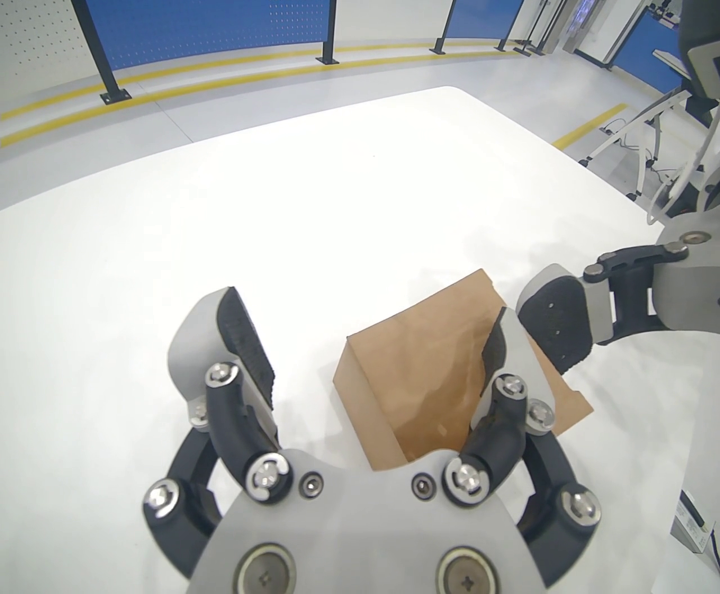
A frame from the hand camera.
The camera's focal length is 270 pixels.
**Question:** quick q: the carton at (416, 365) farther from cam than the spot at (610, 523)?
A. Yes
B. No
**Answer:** B. No

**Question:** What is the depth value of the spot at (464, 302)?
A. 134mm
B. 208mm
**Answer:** A. 134mm

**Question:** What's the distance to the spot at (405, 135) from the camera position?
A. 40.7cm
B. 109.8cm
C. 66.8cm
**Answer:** A. 40.7cm

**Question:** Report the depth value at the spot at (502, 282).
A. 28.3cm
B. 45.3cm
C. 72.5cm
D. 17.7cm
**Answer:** A. 28.3cm

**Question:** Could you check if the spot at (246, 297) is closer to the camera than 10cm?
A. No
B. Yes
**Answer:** A. No

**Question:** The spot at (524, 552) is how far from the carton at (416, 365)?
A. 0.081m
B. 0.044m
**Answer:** A. 0.081m

